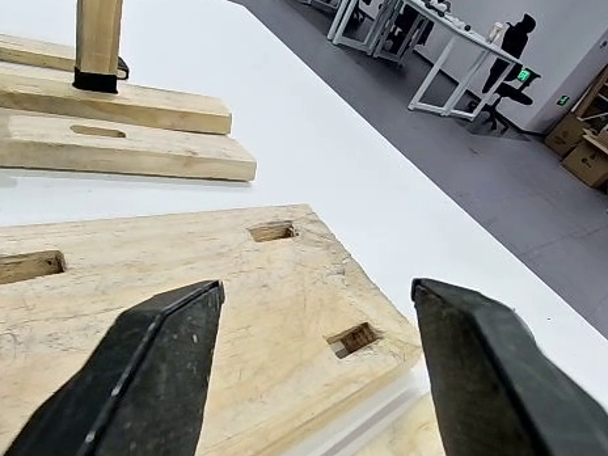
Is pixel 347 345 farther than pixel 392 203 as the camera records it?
No

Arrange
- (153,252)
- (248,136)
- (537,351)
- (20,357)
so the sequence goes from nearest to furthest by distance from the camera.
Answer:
1. (537,351)
2. (20,357)
3. (153,252)
4. (248,136)

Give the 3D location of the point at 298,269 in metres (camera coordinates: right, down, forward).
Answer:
(-0.003, 0.025, 0.234)

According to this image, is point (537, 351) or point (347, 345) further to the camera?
point (347, 345)

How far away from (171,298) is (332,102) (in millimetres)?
521

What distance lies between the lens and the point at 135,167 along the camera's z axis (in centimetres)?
28.2

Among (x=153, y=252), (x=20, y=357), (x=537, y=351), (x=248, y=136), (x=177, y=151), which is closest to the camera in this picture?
(x=537, y=351)

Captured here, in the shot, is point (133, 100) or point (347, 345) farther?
point (133, 100)

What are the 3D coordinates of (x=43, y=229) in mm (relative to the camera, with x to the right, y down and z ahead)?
(-120, 1, 191)

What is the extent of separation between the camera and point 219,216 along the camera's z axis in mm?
246

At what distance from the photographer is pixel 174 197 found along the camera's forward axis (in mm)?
284

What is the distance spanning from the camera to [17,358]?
0.462ft

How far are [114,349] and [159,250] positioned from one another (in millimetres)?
147

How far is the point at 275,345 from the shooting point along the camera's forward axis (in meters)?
0.185

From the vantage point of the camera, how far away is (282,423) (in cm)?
15.6

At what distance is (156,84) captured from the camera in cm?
39.8

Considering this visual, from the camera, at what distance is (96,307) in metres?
0.167

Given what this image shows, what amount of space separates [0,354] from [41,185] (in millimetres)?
135

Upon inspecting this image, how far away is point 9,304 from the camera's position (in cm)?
15.6

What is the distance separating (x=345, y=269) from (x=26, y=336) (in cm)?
16.6

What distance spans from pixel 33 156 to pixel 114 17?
10.8 centimetres

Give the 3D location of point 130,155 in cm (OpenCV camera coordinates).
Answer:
(-11.4, -4.7, 27.4)

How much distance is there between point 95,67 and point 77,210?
0.375ft
